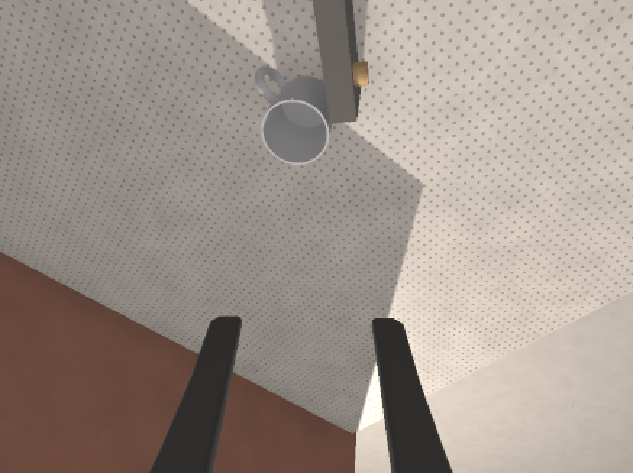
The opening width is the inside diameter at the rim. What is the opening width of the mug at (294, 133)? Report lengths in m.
0.07
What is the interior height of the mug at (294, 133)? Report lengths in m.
0.08
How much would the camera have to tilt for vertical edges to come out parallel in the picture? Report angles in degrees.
52
